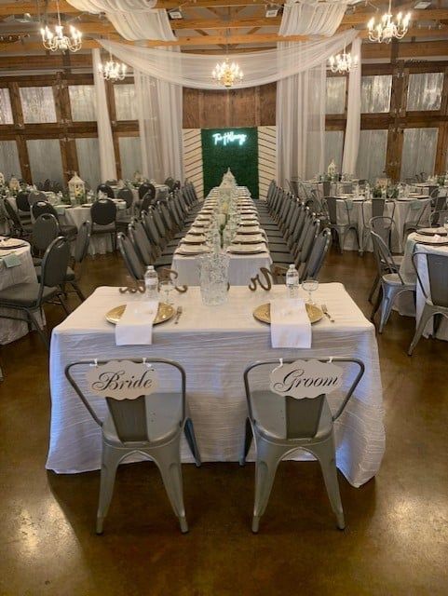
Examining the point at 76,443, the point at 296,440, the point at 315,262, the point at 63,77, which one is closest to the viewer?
the point at 296,440

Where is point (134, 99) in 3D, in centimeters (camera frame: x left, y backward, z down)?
(220, -1129, -489)

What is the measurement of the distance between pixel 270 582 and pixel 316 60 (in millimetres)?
10451

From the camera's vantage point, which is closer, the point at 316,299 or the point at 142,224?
the point at 316,299

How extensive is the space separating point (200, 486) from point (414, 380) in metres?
1.74

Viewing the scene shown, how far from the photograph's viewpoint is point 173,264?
3.82 m

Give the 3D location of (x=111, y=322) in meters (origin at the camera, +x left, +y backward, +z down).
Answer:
(0.52, -2.11, 0.11)

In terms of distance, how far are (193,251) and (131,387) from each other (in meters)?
2.32

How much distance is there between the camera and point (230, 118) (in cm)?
1149

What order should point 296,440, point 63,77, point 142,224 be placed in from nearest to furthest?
point 296,440
point 142,224
point 63,77

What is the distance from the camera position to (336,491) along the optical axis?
1.91 m

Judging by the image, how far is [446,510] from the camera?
80.9 inches

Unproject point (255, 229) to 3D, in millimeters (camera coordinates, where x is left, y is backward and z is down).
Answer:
(-328, -4750, -708)

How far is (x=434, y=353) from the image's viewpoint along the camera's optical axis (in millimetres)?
3564

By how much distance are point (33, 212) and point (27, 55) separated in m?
6.96

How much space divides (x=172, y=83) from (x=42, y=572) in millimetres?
10186

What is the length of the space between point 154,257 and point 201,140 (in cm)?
747

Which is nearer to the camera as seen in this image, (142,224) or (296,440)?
(296,440)

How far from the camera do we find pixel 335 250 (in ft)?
23.6

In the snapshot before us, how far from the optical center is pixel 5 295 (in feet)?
12.1

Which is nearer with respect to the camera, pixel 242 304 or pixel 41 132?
pixel 242 304

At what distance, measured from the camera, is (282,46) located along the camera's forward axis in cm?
1015

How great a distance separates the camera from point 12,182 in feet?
30.0
